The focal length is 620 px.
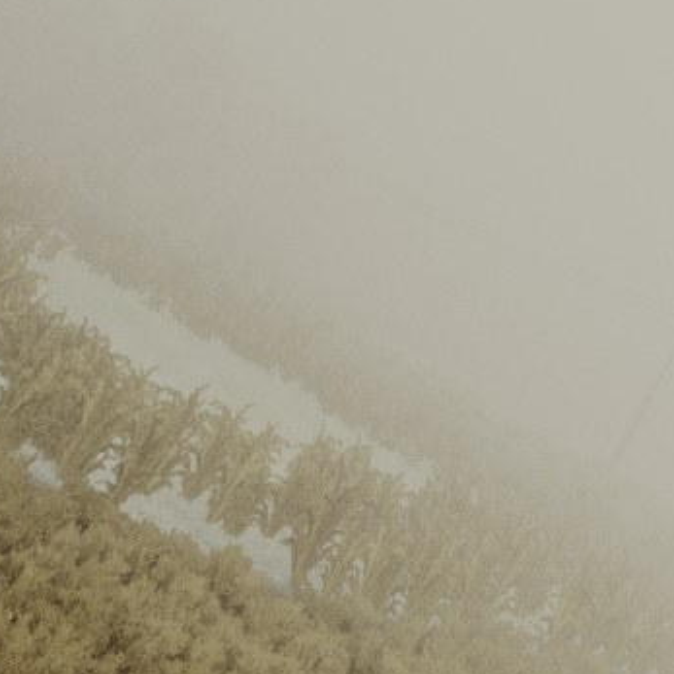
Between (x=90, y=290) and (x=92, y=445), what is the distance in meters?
14.4

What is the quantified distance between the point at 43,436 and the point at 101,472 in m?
1.42

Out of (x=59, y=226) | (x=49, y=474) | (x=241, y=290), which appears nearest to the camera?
(x=49, y=474)

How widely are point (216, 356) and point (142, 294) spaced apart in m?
3.81

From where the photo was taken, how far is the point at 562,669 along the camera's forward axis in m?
11.7

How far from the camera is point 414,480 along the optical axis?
2222 centimetres

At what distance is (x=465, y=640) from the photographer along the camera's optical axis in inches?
445

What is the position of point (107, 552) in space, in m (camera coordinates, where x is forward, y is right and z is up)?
(8.81, -2.85, -2.66)

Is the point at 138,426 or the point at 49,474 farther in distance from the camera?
the point at 138,426

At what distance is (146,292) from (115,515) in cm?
1835

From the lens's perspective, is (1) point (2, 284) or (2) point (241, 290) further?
(2) point (241, 290)

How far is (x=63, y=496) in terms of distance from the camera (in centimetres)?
877

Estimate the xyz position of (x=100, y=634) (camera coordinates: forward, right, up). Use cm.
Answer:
(746, -244, -307)

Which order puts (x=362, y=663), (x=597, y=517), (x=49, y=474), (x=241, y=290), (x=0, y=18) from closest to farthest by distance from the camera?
(x=362, y=663)
(x=49, y=474)
(x=597, y=517)
(x=241, y=290)
(x=0, y=18)

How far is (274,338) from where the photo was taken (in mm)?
23487

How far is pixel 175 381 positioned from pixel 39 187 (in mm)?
12719

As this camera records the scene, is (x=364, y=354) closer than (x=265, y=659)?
No

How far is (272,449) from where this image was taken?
13313mm

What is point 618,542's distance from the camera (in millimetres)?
20737

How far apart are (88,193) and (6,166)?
1570 cm
